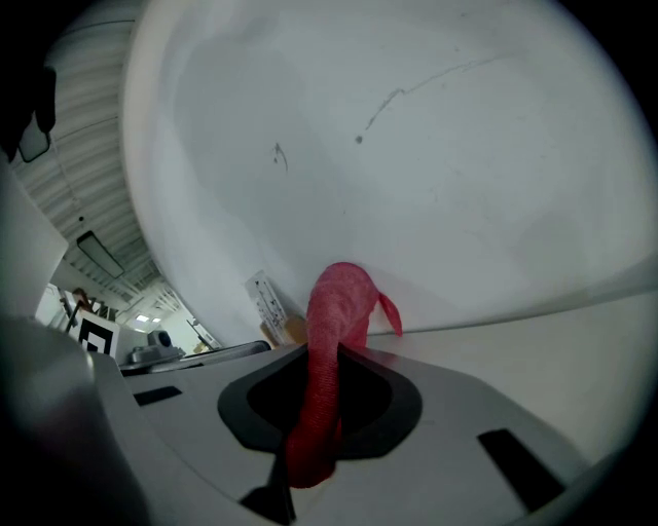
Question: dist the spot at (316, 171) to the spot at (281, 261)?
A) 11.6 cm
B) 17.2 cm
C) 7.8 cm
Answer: A

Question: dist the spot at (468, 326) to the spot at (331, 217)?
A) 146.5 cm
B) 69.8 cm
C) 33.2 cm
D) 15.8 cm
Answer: D

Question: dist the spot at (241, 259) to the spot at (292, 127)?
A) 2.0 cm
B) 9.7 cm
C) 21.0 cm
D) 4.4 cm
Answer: C

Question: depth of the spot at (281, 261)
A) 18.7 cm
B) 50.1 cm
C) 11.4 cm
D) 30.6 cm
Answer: A

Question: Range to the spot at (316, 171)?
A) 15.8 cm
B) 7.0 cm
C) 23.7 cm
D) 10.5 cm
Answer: D

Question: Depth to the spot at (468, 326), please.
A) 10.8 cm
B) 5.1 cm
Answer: A

